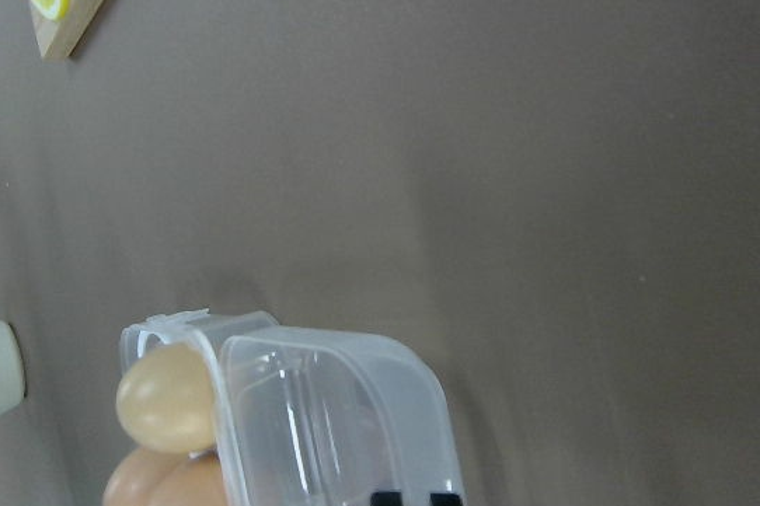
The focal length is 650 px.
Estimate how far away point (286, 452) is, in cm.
23.7
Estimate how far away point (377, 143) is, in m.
0.20
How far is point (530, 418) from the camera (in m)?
0.17
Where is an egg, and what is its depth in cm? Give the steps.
Location: (164, 395)
Edges: (163, 347), (167, 452)
Apparent size = √((167 - 163)² + (452 - 347)²) = 105 px
Real size ≈ 3.9 cm
Depth = focal length · real size / apparent size = 650 · 3.9 / 105 = 24.1 cm
